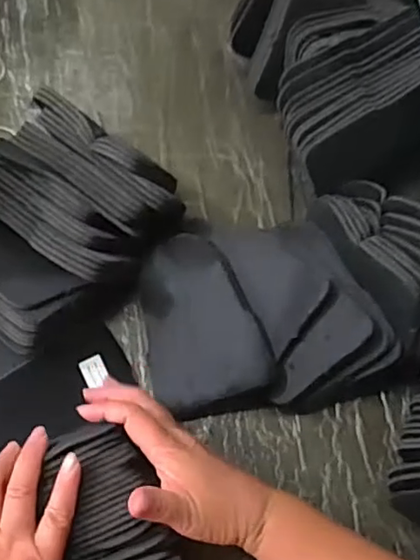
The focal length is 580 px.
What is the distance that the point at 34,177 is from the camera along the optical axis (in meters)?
0.487

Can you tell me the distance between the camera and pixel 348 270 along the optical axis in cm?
51.7

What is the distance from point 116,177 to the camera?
0.492 meters

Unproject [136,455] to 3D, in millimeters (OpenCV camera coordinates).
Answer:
(-51, 124, 392)

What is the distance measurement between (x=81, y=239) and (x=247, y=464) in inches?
9.48

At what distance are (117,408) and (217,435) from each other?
0.140 meters

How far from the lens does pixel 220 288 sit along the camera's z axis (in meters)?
0.508

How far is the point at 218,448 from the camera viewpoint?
50.4 cm

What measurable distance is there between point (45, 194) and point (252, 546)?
0.316 meters

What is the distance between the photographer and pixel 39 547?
34.7 centimetres

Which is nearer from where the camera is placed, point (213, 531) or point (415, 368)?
point (213, 531)

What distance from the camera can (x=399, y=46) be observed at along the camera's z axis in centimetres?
55.0

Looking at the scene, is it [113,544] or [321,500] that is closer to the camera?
[113,544]

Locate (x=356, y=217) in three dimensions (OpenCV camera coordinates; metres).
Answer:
(0.111, -0.043, 0.511)

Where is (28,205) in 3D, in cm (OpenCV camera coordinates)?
(-15.1, -5.9, 47.9)

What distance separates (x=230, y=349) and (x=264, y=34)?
0.968 feet

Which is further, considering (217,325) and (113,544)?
(217,325)

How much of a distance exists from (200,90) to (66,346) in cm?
30.7

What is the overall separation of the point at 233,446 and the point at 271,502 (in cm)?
13.0

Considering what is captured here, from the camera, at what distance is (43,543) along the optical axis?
34.9 centimetres

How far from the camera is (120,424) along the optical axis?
39.5 centimetres
